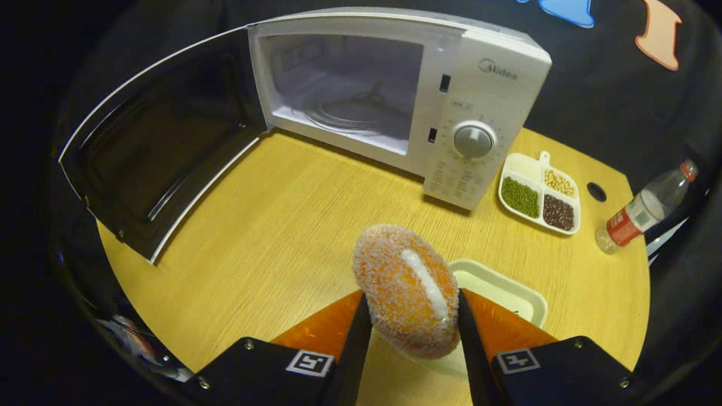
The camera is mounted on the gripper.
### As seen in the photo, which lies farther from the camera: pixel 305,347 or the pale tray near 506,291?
The pale tray near 506,291.

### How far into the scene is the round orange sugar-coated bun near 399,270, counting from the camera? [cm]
12.4 centimetres.

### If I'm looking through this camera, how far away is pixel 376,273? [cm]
12.9 centimetres.

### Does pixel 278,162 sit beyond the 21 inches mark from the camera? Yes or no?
No.

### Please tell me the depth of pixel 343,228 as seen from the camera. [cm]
32.0 centimetres.

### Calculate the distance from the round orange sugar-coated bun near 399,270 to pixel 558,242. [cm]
32.0 centimetres.

